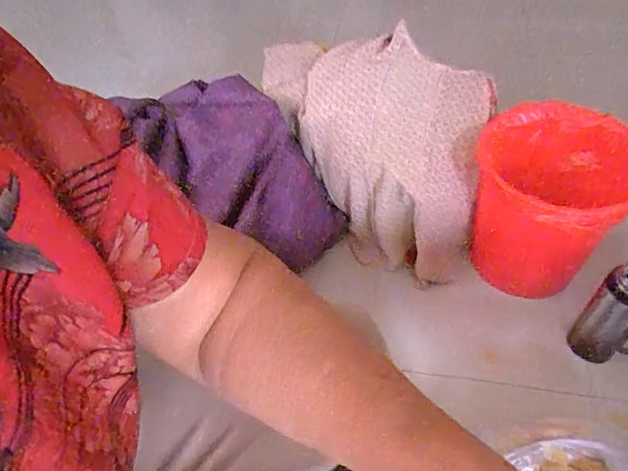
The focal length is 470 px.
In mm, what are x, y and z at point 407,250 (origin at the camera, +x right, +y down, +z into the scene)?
(180, 29, 915)

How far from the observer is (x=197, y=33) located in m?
1.040

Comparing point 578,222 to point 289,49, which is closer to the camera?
point 578,222

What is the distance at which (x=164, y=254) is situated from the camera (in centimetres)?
24.3

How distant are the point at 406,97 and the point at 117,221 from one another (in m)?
0.723

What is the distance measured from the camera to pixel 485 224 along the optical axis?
861 millimetres

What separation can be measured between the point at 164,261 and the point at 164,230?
0.016 meters

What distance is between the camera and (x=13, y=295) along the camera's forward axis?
0.192 m

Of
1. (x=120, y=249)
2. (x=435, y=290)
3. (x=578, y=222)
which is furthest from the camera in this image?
(x=435, y=290)

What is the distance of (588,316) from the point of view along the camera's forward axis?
74.6 cm

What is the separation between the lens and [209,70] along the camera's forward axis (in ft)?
3.510

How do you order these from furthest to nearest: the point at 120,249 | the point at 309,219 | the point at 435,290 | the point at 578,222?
1. the point at 309,219
2. the point at 435,290
3. the point at 578,222
4. the point at 120,249

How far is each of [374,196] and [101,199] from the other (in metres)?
0.731

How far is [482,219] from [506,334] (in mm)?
214

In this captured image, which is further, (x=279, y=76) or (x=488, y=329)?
(x=279, y=76)

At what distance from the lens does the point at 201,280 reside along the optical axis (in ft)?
0.932

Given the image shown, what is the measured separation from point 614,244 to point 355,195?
1.908ft

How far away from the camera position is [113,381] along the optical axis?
23.7 centimetres

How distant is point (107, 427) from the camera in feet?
0.764

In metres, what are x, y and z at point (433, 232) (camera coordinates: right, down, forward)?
(0.222, -0.006, 0.881)

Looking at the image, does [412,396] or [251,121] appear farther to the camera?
[251,121]

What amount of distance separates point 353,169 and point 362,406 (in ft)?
2.285

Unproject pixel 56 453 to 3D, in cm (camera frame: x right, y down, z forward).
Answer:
(-11.2, 9.5, 20.3)
